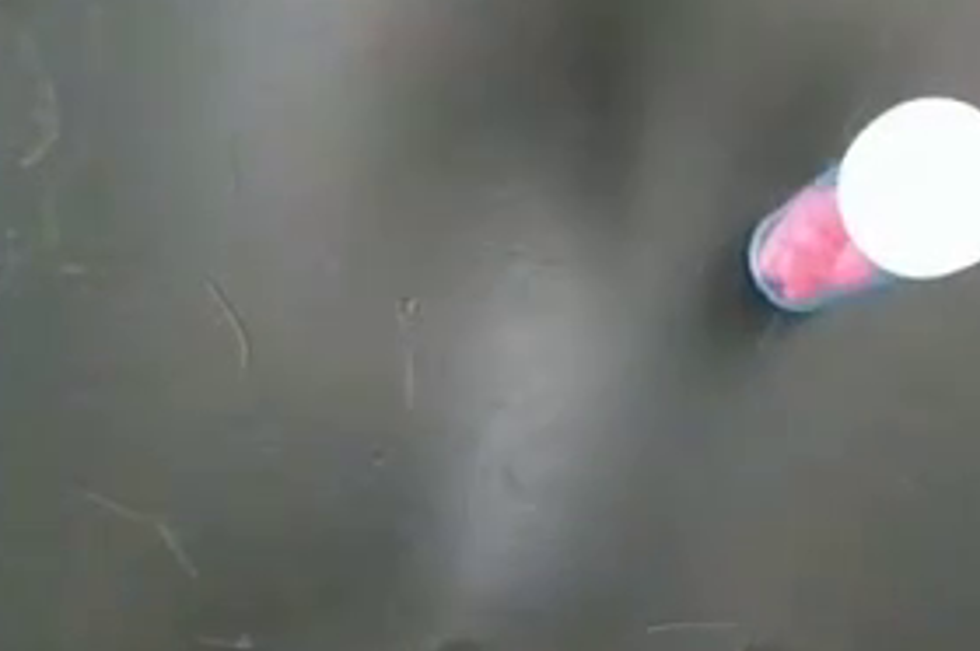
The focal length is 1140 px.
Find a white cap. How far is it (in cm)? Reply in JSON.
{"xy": [932, 166], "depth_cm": 17.3}
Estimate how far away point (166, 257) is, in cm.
22.0
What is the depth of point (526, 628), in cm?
22.9
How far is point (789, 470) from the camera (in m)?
0.235
